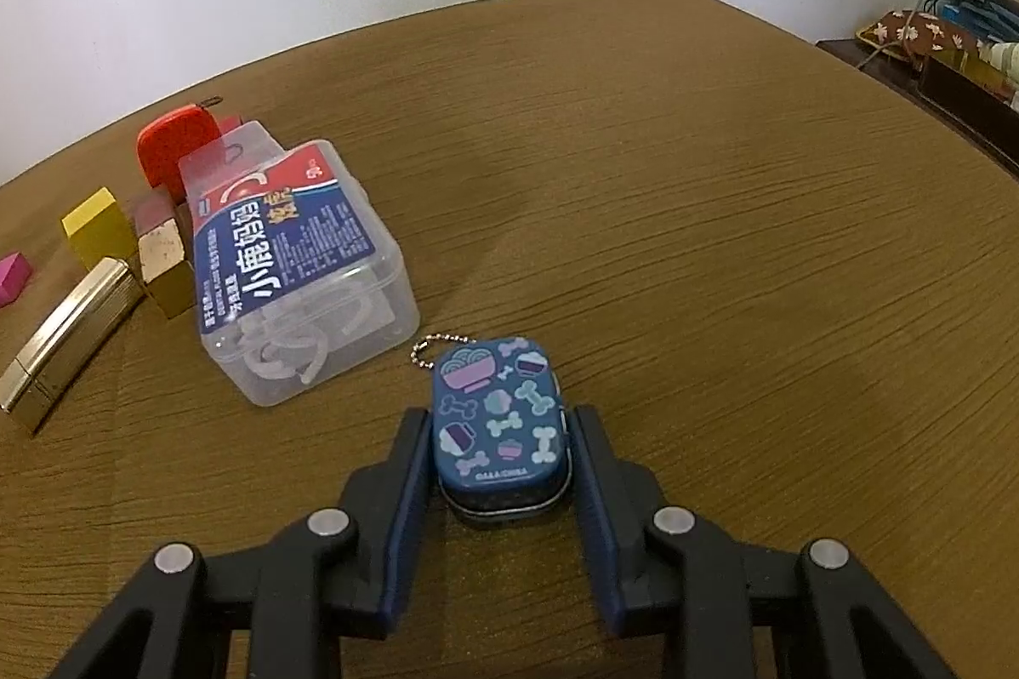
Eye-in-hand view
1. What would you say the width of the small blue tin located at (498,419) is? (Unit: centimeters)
About 2.8 centimeters across.
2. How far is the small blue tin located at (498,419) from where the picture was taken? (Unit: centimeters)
11.2 centimeters.
